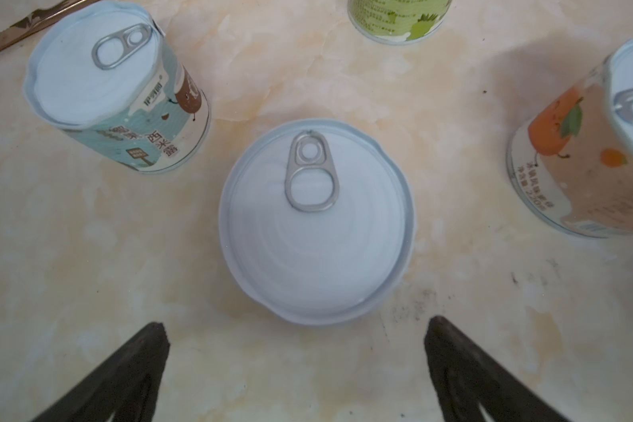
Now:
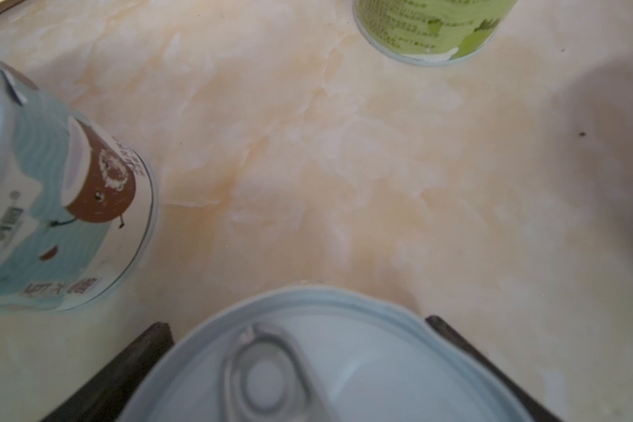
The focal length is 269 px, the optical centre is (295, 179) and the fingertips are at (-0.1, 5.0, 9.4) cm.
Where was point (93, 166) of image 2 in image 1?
[185, 79]
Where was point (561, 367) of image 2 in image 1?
[444, 218]
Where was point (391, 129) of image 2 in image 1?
[362, 82]
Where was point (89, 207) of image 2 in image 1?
[182, 99]
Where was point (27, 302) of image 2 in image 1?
[147, 147]
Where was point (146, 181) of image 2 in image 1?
[205, 102]
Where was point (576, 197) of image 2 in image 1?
[472, 128]
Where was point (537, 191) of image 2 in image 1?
[449, 124]
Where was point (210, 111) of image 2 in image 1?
[246, 65]
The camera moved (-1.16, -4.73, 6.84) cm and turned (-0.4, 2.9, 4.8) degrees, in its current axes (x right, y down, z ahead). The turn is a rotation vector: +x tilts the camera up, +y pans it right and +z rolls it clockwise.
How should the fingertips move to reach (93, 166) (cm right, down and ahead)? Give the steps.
In image 1: (185, 79)
Lens distortion: small, but non-square pixels can throw off triangulation
Depth ≈ 8.8 cm
Right of the camera = (x − centre x) × depth / focal length = (93 − 295) × 8.8 / 269 = -6.6 cm
Down from the camera = (y − centre y) × depth / focal length = (166 − 179) × 8.8 / 269 = -0.4 cm
From the fingertips = (right, down, depth) − fingertips = (-6.6, -0.4, 8.8) − (-0.1, 5.0, 9.4) = (-6.5, -5.4, -0.6) cm
Would closing now pinch that exact spot? no
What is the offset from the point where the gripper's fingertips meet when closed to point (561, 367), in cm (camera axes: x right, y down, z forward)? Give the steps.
In image 1: (444, 218)
Lens distortion: small
Without the rotation = (444, 218) rotated by (0.4, -2.9, -4.8) degrees = (429, 203)
Parallax in y = 203 − 367 = -164 px
Pixels from centre = 203 − 179 = 24 px
Depth = (focal length × move down − pixels from centre × move ahead) / parallax = (269 × (-4.73) − 24 × 6.84) / (-164) = (-1272.37 − 164.16) / (-164) = -1436.53 / (-164) = 8.8 cm
Right of the camera ≈ 8.8 cm
Down from the camera ≈ 5.8 cm
From the fingertips = (right, down, depth) − fingertips = (8.8, 5.8, 8.8) − (-0.1, 5.0, 9.4) = (8.9, 0.8, -0.6) cm
Would closing now pinch that exact spot? no
